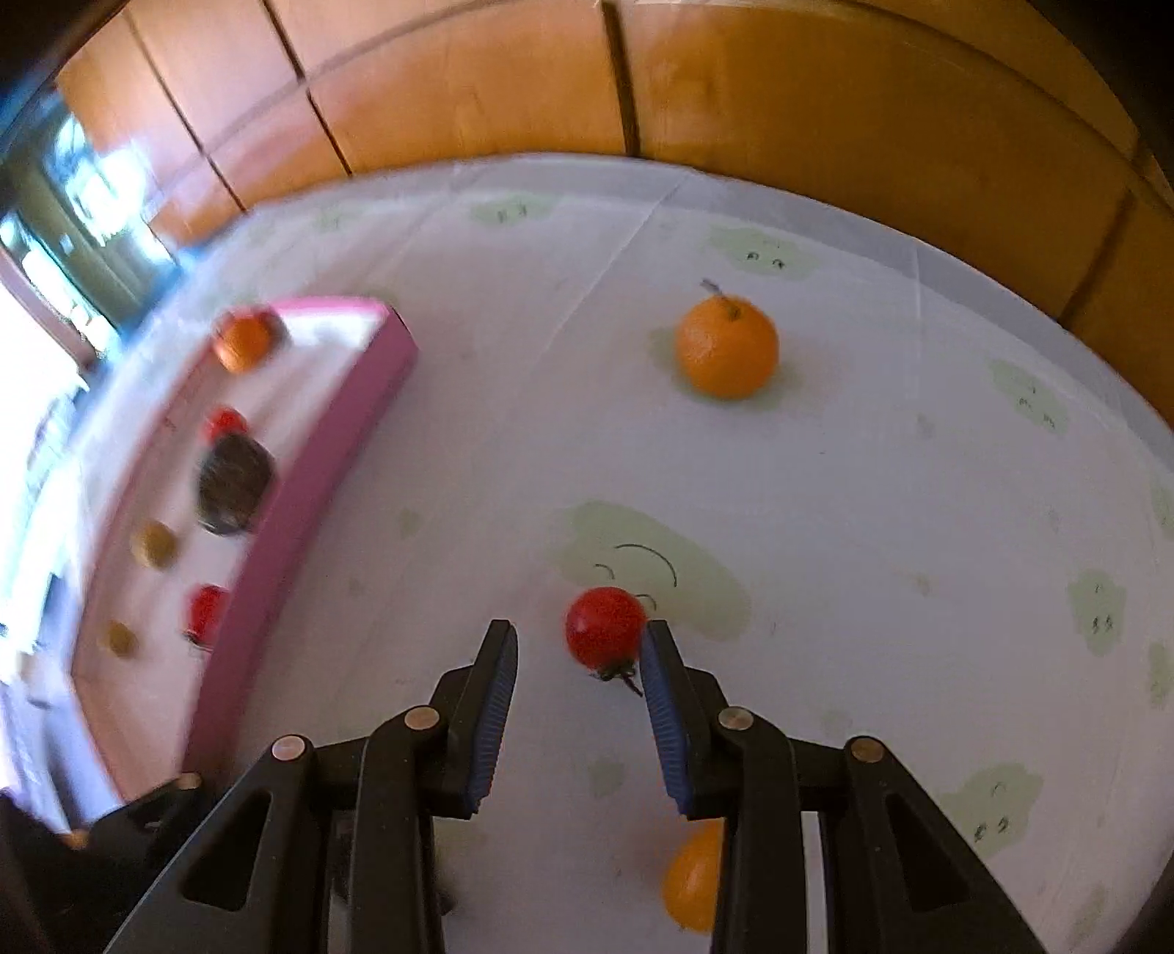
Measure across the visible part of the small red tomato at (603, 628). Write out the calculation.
Real size ≈ 2.5 cm
Edges: (593, 670), (614, 587)
Apparent size = sqrt((614 - 593)^2 + (670 - 587)^2) = 86 px
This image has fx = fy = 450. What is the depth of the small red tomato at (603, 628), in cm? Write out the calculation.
Depth = focal length * real size / apparent size = 450 * 2.5 / 86 = 13.1 cm
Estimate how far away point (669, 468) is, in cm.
16.2
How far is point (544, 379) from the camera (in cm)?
18.6
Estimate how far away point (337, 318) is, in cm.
19.7
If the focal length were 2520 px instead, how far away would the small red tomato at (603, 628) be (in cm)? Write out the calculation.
Depth = focal length * real size / apparent size = 2520 * 2.5 / 86 = 73.3 cm
